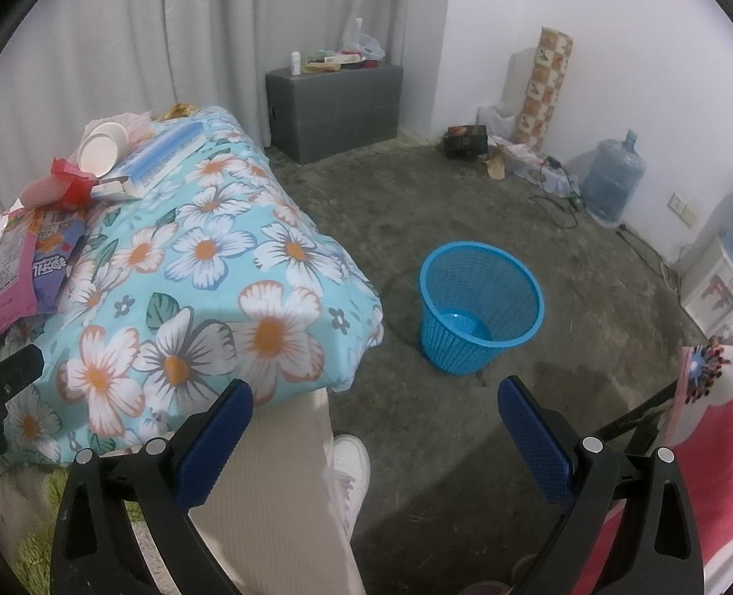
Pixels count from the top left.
(1) At what distance from the camera does point (x=630, y=330) appear?
Solution: approx. 76.3 cm
(2) At what distance from the camera does point (x=489, y=309) appear?
Solution: approx. 70.4 cm
(3) At what distance from the camera does point (x=619, y=407) appear?
Solution: approx. 60.8 cm
(4) At what distance from the camera does point (x=494, y=252) appear?
Solution: approx. 62.5 cm
(5) At what distance from the camera does point (x=241, y=260) appear?
Solution: approx. 18.8 cm
(6) At what distance from the camera does point (x=244, y=175) appear?
Solution: approx. 25.6 cm
(7) How far are point (x=494, y=252) and point (x=241, y=260) from each other?
Solution: approx. 57.4 cm
